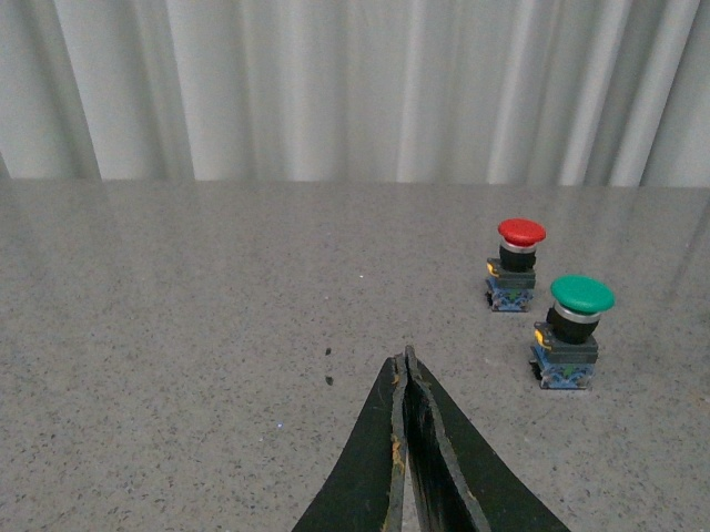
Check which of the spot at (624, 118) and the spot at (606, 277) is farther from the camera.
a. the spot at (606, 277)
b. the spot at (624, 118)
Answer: b.
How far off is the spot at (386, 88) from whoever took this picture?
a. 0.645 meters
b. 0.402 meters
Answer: a.
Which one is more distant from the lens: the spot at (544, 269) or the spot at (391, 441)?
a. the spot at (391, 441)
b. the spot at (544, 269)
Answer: b.
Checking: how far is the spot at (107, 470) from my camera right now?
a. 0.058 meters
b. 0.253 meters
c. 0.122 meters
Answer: b.
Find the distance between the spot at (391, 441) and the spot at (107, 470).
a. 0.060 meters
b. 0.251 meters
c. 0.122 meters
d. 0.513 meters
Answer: b.
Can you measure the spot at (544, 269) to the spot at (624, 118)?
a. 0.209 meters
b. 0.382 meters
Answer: b.
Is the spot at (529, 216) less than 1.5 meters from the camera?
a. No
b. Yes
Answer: b.
